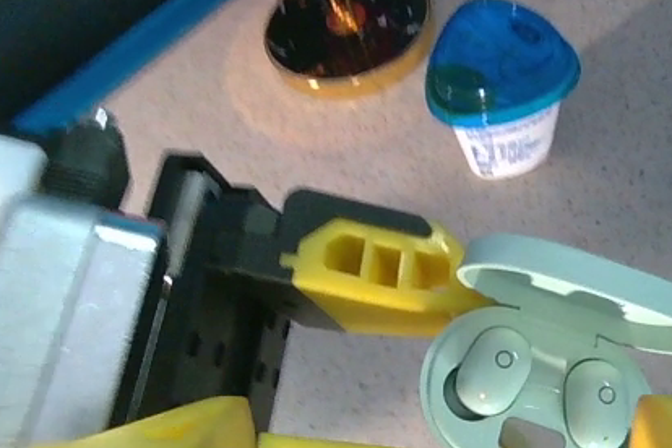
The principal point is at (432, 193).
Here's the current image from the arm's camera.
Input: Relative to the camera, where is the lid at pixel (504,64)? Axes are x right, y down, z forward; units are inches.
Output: (1.8, -3.2, 15.9)
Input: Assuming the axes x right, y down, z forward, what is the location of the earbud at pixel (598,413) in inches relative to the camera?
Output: (1.5, 2.0, 5.8)
